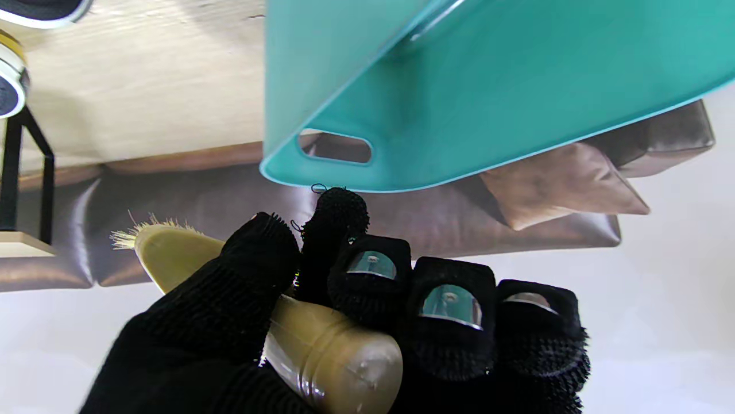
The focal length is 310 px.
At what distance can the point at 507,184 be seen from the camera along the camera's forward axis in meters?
0.40

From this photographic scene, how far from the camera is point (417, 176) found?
0.956 ft

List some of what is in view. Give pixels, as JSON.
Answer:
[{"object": "brush handle", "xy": [321, 351]}]

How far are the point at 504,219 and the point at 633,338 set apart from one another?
0.617 feet

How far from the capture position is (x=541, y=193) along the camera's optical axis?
1.290 ft

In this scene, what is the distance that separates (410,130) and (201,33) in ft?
0.68

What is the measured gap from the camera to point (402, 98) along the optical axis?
294 millimetres

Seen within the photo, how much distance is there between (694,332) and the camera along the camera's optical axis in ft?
1.09

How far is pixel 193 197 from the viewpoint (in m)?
0.51

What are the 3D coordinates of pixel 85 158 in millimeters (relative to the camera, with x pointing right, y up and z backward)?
(-471, 105, -535)

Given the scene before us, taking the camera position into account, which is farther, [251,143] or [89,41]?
[251,143]

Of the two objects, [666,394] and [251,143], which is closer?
[666,394]

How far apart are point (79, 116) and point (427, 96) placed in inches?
17.42

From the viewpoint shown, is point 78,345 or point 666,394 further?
point 78,345

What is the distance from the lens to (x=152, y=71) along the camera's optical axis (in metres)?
0.32

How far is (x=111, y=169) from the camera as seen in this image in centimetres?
54.4

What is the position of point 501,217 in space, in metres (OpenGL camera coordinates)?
(0.182, 0.003, -0.403)

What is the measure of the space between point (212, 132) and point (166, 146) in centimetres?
10.3
